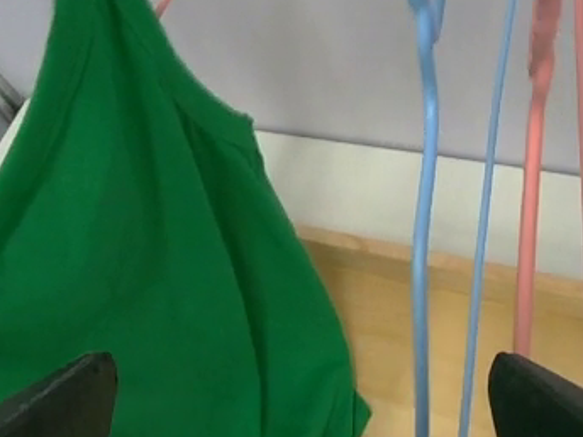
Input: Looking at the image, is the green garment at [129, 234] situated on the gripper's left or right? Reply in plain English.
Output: Relative to the end effector, the green garment at [129, 234] falls on the left.
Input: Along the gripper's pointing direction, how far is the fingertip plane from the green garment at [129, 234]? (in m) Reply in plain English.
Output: Counting only the direction the gripper points, the green garment at [129, 234] is ahead of the jaw tips by 0.188 m.
